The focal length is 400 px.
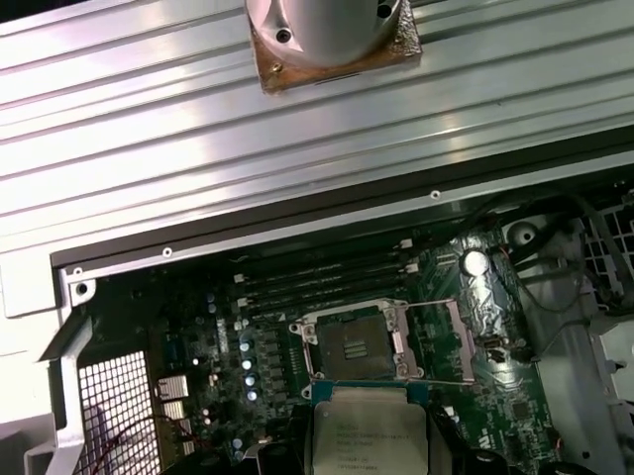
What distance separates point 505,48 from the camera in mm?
375

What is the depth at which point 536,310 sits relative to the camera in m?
0.335

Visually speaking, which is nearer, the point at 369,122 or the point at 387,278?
the point at 387,278

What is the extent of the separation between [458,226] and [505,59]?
0.176 metres

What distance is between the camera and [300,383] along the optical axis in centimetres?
33.2

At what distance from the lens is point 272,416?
1.085 ft

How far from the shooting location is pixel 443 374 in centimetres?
32.4

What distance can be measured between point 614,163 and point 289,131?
26.7 centimetres

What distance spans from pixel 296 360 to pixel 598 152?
0.840ft

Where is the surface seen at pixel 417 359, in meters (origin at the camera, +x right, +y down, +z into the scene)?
(0.083, 0.098, 0.327)

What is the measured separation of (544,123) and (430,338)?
0.746 ft

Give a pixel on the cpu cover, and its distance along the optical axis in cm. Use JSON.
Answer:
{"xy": [462, 342], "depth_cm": 28.5}

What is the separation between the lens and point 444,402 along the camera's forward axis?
321mm

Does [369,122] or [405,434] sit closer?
[405,434]

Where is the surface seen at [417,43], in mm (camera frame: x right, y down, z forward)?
(95, -188, 371)

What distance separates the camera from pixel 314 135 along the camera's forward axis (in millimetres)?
380

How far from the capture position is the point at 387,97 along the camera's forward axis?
378mm

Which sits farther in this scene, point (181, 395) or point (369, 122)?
point (369, 122)
